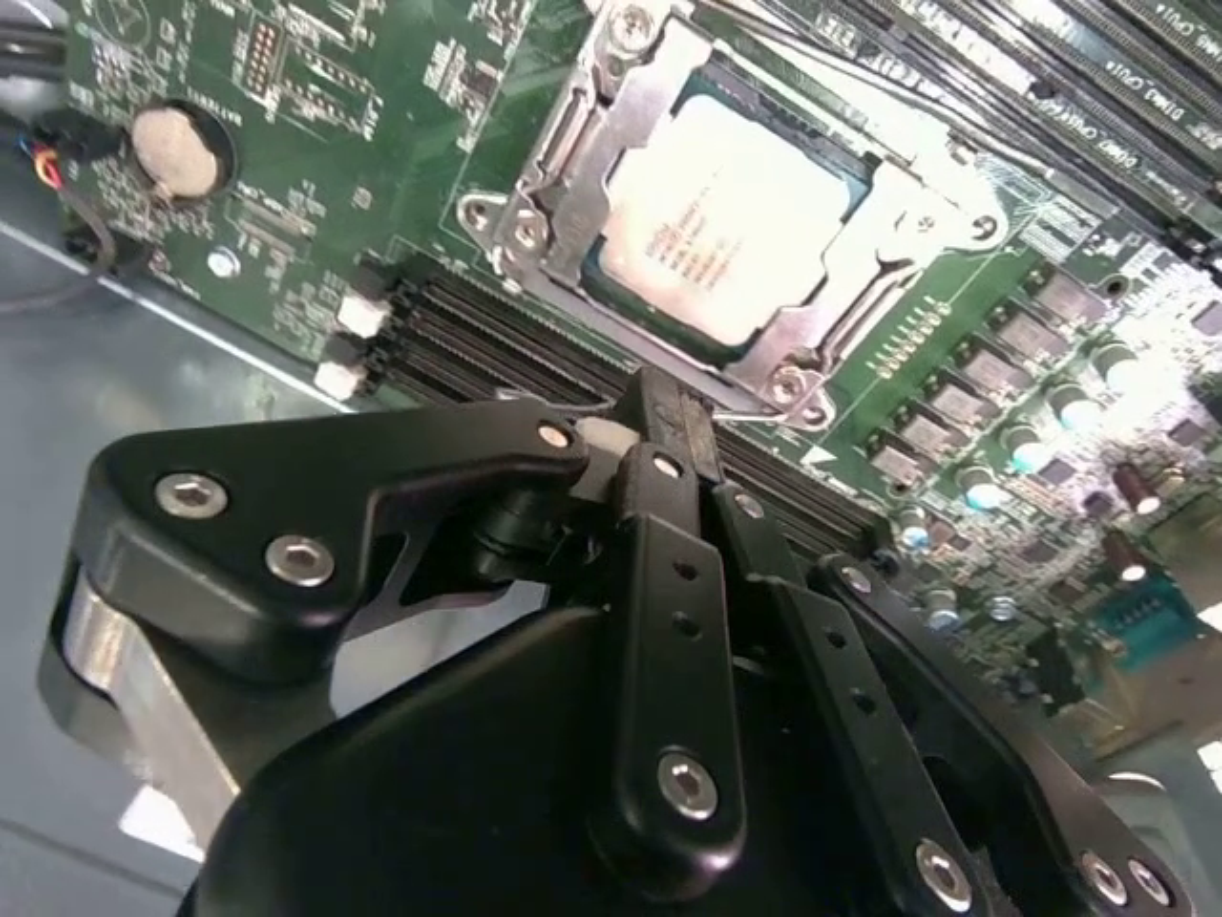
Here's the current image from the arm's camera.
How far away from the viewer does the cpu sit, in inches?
around 6.2 inches
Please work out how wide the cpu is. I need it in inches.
around 1.9 inches
